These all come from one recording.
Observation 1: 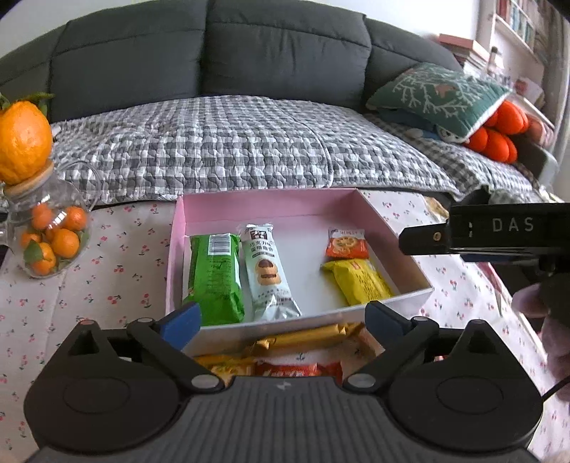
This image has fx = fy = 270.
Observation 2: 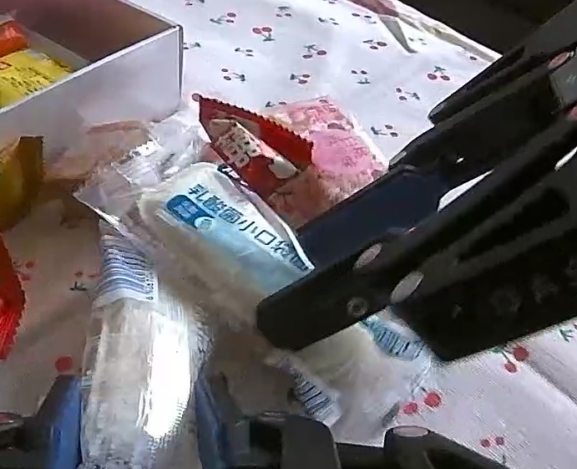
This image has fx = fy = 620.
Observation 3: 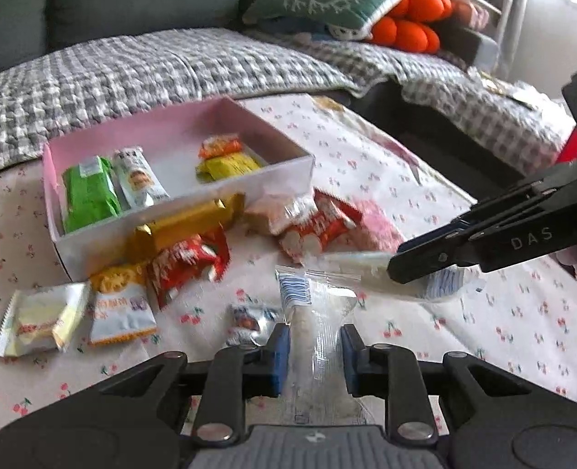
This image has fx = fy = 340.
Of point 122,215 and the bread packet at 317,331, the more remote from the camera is point 122,215.
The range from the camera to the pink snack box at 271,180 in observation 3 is 31.4 cm.
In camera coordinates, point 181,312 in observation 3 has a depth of 23.3 cm.
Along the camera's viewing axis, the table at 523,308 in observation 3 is 26.4 cm out.
